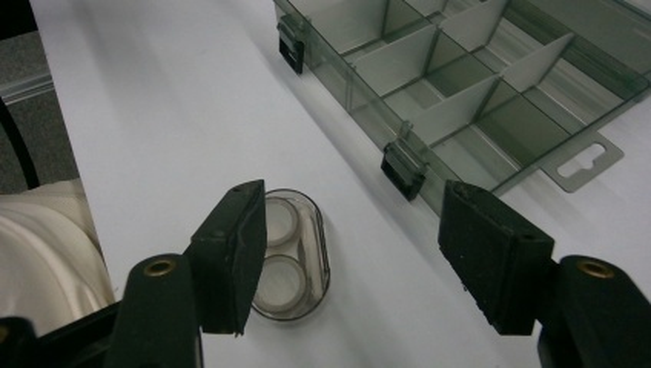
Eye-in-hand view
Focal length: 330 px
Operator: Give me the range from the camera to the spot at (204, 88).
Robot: 9.1 inches
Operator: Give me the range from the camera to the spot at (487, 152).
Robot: 8.0 inches
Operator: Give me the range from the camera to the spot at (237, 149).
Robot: 8.1 inches
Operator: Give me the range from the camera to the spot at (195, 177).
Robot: 7.7 inches
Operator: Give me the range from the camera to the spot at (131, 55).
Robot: 9.7 inches
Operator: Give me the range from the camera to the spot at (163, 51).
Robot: 9.8 inches
